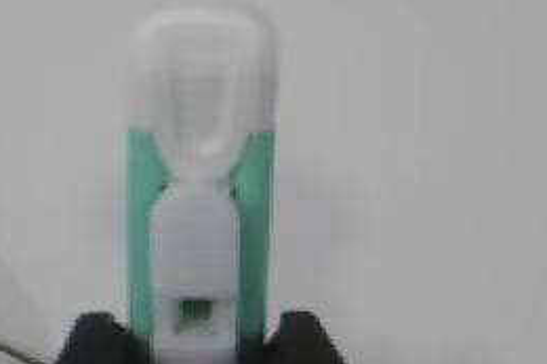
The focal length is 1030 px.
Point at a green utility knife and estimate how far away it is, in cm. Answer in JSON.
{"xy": [203, 62], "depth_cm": 10.3}
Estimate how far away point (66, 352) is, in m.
0.105
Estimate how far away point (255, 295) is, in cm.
10.6
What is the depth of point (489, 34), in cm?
46.4
